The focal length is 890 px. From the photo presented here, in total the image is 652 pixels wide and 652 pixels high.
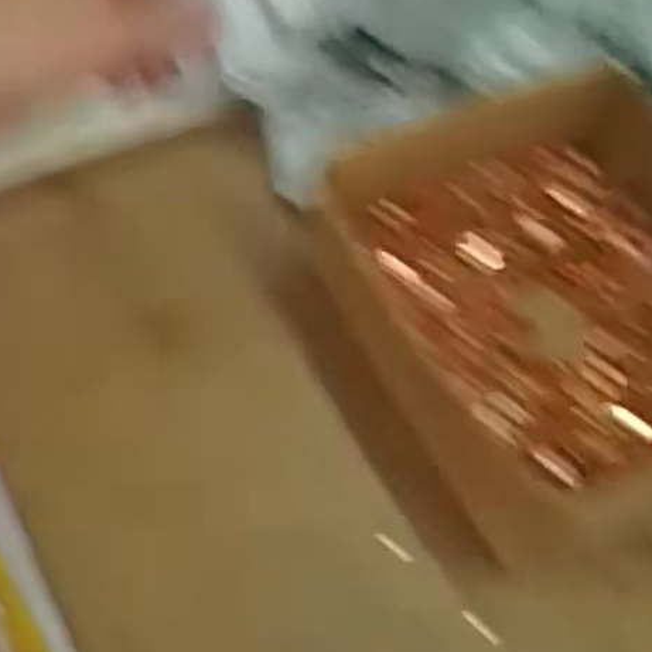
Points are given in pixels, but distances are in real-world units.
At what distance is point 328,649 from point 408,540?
6.4 cm

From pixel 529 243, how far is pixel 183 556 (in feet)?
0.83

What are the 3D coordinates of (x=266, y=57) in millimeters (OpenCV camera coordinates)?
(-37, -152, 532)

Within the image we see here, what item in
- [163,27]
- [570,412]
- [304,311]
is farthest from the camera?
[304,311]

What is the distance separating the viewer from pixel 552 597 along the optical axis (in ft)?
1.40

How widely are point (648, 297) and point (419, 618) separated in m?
0.20

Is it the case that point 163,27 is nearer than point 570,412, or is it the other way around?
point 163,27

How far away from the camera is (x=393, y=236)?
0.49m

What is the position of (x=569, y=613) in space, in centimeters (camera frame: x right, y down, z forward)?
(11.2, 13.5, 42.4)

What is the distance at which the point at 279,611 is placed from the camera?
412mm

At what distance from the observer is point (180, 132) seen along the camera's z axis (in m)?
0.53

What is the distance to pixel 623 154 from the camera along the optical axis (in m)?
0.50

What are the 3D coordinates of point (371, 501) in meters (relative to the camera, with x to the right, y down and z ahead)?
(0.021, 0.084, 0.426)

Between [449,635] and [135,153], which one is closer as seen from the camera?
[449,635]

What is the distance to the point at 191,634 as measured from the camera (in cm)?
40.3

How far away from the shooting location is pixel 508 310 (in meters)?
0.49

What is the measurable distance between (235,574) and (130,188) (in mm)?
240

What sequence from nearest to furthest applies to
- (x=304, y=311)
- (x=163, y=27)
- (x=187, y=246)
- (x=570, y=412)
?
(x=163, y=27) < (x=570, y=412) < (x=304, y=311) < (x=187, y=246)

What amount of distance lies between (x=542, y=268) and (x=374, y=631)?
219 millimetres

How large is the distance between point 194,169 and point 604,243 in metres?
0.23

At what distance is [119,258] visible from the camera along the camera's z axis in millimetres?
541

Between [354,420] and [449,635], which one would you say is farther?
[354,420]

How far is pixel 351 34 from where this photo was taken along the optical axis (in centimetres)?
53.5
